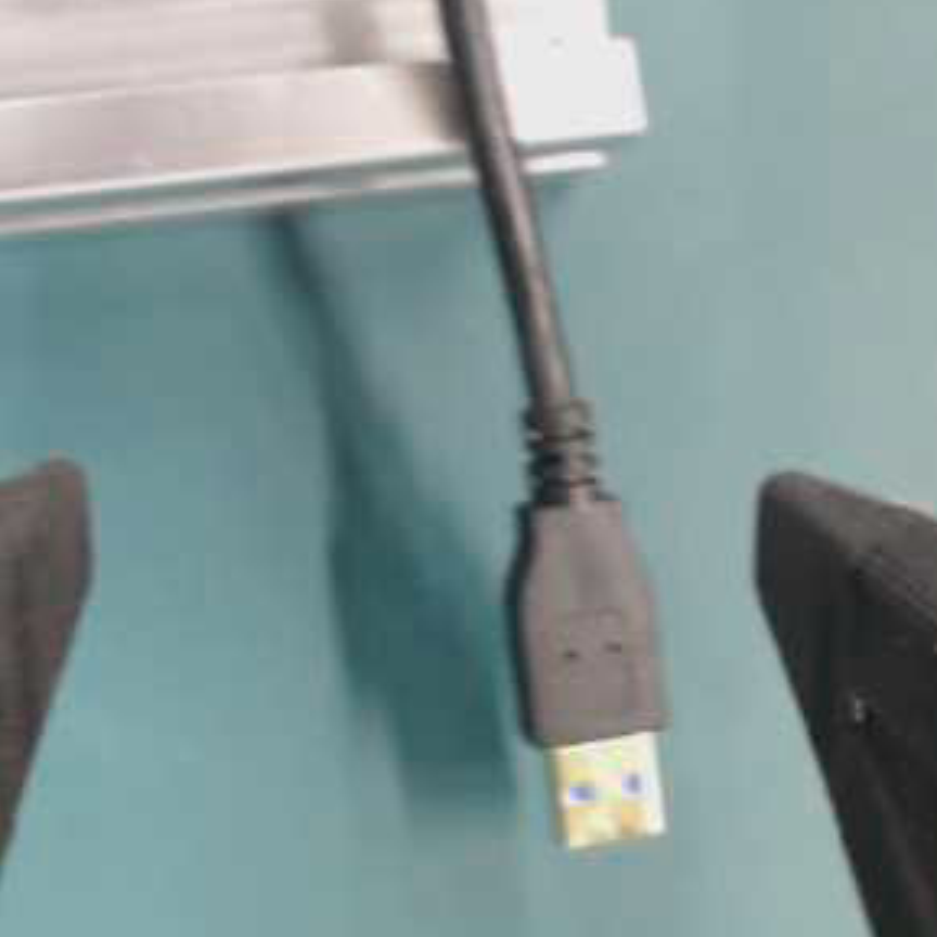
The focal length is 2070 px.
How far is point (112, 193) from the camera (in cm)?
23.2
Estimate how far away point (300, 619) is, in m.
0.26
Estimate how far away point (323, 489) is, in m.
0.26
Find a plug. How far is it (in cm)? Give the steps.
Position in the image: (583, 593)
Edge pixels: (570, 500), (607, 840)
Size in pixels = √((607 - 570)² + (840 - 500)²) = 342 px
Real size ≈ 4.0 cm
Distance = focal length · real size / size in pixels = 2070 · 4.0 / 342 = 24.2 cm
